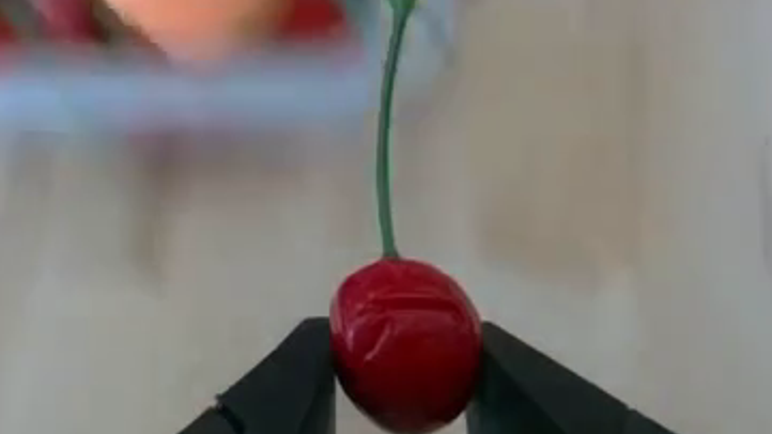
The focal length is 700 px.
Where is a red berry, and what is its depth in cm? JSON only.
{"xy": [403, 315], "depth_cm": 9.2}
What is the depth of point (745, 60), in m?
0.20
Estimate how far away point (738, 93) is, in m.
0.20
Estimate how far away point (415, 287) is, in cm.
9.5
